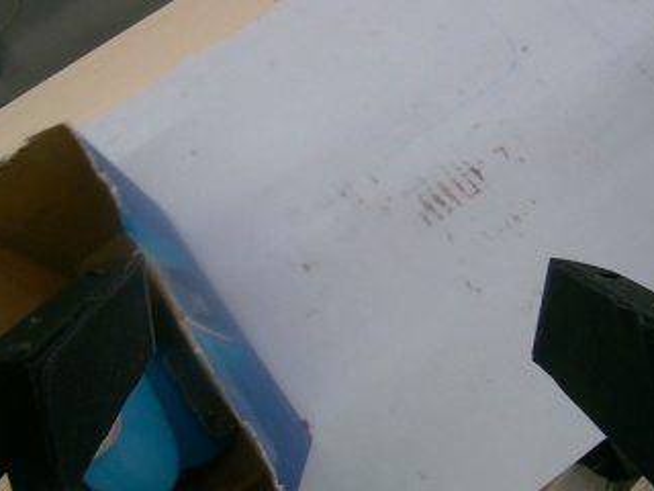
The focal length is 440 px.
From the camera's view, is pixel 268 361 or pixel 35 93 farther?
pixel 35 93

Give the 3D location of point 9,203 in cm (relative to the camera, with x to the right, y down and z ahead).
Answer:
(-20.4, -2.7, 26.9)

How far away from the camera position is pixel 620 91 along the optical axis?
0.44 m

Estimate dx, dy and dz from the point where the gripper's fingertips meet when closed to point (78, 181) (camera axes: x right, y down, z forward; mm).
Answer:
(-174, -51, 180)

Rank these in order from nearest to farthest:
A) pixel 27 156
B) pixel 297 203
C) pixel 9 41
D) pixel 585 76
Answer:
1. pixel 27 156
2. pixel 297 203
3. pixel 585 76
4. pixel 9 41

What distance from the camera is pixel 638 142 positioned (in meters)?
0.43

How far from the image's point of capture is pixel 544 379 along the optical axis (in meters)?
0.38

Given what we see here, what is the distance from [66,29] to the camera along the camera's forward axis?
1.25 metres

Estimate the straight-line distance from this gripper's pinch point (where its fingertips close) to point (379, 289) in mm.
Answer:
287

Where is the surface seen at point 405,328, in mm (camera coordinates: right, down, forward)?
(67, 71, 388)

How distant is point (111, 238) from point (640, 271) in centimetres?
47.3

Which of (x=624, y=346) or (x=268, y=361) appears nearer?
(x=624, y=346)

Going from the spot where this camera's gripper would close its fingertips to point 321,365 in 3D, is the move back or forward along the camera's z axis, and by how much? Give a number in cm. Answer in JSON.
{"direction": "forward", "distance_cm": 26.5}

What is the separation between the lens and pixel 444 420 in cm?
37.2

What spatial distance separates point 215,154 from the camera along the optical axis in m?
0.42

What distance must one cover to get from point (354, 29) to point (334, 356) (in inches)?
12.61

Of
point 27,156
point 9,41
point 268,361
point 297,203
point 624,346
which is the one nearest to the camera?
point 624,346

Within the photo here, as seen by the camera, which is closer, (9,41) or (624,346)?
(624,346)

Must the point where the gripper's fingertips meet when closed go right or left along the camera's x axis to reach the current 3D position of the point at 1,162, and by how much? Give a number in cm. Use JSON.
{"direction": "left", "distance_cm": 19.0}

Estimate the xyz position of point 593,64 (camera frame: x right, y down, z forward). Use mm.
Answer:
(259, -176, 447)

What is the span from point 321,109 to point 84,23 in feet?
3.98

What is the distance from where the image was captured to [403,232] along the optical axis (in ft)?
1.34

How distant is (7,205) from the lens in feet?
0.88

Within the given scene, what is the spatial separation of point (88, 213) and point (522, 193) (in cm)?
37.5

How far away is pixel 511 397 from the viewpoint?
37.9 centimetres

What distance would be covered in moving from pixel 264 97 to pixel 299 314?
21.4cm
